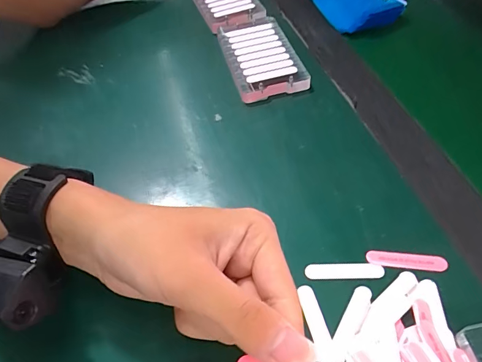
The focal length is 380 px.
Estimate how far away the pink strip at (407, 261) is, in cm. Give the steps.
Edges: (365, 257), (448, 265)
Real span ≈ 5.6 cm
Span in pixels = √((448 − 365)² + (265 − 257)²) = 83 px
Distance from the camera = focal length × real span ÷ span in pixels = 380 × 5.6 ÷ 83 = 25.6 cm
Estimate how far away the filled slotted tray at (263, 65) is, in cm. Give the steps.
Edges: (261, 18), (288, 94)
Real span ≈ 8.4 cm
Span in pixels = √((288 − 261)² + (94 − 18)²) = 81 px
Distance from the camera = focal length × real span ÷ span in pixels = 380 × 8.4 ÷ 81 = 39.4 cm
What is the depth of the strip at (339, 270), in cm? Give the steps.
Edges: (304, 272), (384, 271)
Real span ≈ 5.4 cm
Span in pixels = √((384 − 304)² + (272 − 271)²) = 80 px
Distance from the camera = focal length × real span ÷ span in pixels = 380 × 5.4 ÷ 80 = 25.6 cm
